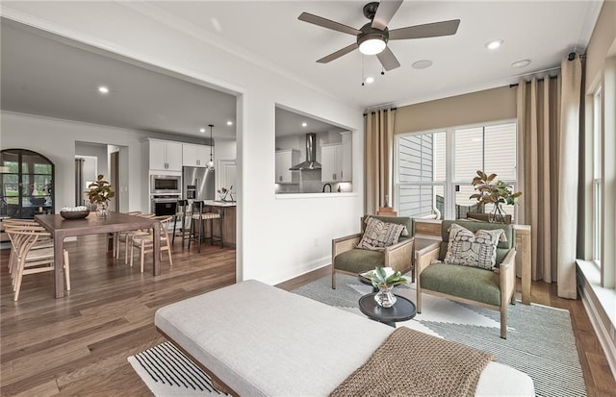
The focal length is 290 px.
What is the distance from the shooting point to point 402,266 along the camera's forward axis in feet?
11.2

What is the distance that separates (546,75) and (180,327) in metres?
4.93

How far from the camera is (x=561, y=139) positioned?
331cm

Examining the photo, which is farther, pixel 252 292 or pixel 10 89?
pixel 10 89

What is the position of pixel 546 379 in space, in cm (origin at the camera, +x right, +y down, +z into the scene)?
(151, 115, 182)

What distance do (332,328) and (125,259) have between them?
4467 mm

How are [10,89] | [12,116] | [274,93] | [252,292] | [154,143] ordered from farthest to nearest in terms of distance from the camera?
[154,143], [12,116], [10,89], [274,93], [252,292]

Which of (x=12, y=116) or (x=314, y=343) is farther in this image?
(x=12, y=116)

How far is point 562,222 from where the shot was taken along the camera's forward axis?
3295mm

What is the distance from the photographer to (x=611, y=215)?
2.48 meters

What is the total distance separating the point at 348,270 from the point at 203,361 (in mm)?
2147

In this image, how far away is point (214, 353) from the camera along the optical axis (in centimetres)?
133

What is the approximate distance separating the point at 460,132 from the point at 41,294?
19.8 feet

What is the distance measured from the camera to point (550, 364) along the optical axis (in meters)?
1.97

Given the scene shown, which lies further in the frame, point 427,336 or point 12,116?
point 12,116

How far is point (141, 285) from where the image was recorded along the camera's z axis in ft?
11.6

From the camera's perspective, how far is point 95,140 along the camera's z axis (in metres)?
6.70

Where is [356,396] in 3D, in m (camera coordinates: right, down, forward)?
(0.17, 0.70, 1.02)

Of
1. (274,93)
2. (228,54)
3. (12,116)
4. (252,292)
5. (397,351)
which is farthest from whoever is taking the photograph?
(12,116)

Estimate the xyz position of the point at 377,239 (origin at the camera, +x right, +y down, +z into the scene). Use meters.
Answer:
(0.88, 0.52, 3.63)

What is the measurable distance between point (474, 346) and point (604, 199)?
177cm

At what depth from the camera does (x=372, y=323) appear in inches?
63.1

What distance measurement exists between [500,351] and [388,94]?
3868mm
